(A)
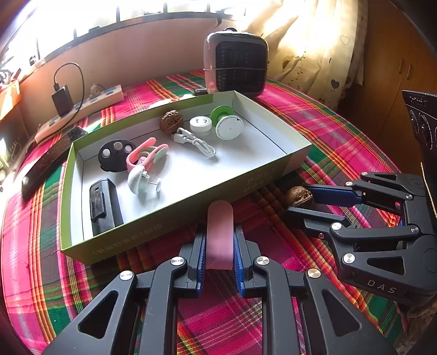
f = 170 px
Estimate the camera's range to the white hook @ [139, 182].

About 132 mm from the camera.

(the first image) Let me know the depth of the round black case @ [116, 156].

Depth: 156 mm.

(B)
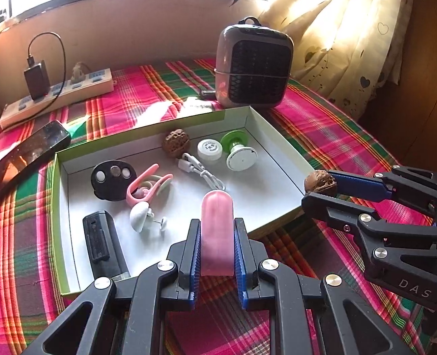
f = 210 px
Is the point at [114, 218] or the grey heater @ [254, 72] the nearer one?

That would be the point at [114, 218].

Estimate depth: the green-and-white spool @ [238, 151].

Its depth is about 205 mm.

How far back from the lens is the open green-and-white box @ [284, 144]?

I'd estimate 225 mm.

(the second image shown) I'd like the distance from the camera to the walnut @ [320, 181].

Maybe 135 mm.

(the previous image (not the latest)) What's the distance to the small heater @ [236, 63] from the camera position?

Somewhere near 229 mm.

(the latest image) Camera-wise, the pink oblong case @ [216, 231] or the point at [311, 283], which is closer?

Going with the point at [311, 283].

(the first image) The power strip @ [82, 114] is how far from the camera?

I'd say 258 mm.

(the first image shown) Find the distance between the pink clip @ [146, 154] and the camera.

The depth is 161 mm.

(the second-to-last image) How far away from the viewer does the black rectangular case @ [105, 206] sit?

112 mm.

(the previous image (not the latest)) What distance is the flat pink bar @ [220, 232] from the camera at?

It's roughly 106 mm from the lens.

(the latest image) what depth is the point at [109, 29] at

343 mm or so.

